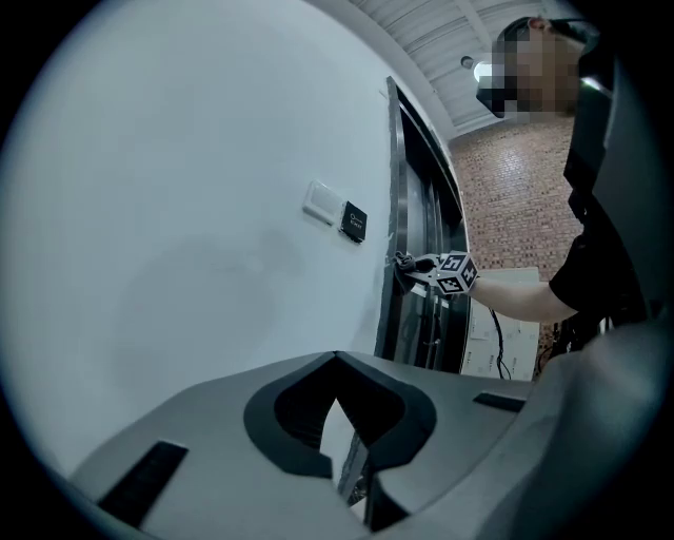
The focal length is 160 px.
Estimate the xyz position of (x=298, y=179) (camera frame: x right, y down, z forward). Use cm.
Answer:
(-8.2, -18.8, 32.2)

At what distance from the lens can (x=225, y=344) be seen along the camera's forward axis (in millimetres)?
209

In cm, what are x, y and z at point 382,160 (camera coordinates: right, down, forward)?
(19.1, -42.4, 56.8)

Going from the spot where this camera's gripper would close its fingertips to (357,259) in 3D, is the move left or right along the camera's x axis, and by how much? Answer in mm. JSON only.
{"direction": "right", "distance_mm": 49}

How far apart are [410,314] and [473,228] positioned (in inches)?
85.34

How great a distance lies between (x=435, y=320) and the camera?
1.038 meters

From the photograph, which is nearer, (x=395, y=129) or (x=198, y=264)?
(x=198, y=264)

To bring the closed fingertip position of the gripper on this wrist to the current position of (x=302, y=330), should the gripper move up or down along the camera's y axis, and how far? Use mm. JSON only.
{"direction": "down", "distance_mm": 76}

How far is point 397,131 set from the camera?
2.198 ft

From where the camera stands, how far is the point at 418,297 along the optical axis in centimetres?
104.2

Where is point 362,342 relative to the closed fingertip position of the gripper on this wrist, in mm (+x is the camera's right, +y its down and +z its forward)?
(64, 154, 290)

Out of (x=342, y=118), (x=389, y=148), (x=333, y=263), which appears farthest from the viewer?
(x=389, y=148)

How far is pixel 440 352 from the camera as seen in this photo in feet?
4.581

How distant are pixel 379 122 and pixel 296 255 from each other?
2.684 feet

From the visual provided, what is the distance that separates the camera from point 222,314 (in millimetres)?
214

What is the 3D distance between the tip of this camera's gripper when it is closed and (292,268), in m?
0.215

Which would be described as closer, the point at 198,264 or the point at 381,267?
the point at 198,264

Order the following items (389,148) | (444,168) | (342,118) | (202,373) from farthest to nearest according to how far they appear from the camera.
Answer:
(444,168) > (389,148) > (342,118) > (202,373)

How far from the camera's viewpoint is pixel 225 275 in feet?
0.733

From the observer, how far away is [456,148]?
2532 mm

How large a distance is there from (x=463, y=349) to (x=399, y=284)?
70.57 inches

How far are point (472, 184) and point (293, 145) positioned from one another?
334.7 centimetres

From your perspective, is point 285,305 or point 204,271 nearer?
point 204,271

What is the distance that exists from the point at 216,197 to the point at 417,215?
130.7 centimetres

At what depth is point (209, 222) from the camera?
0.690 feet

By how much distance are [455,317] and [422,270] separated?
5.643 ft

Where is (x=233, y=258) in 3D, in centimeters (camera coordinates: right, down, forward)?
(-16.6, -1.0, 23.3)
